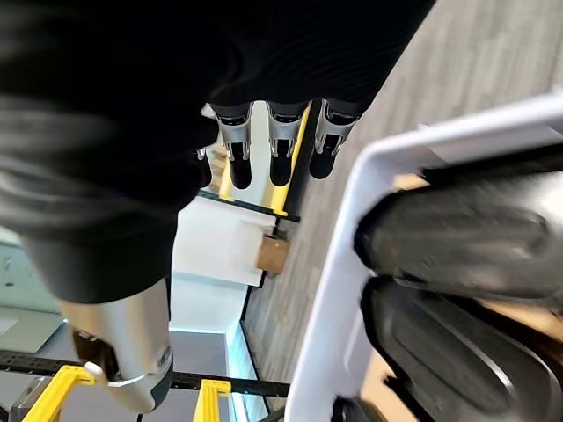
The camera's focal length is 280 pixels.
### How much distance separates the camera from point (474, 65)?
80.7 cm

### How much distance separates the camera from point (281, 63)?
7.0 cm

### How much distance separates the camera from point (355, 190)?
41.2 cm

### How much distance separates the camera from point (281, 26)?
6.2 cm

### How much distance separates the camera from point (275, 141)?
15.9 cm

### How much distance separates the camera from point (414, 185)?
37.7 cm

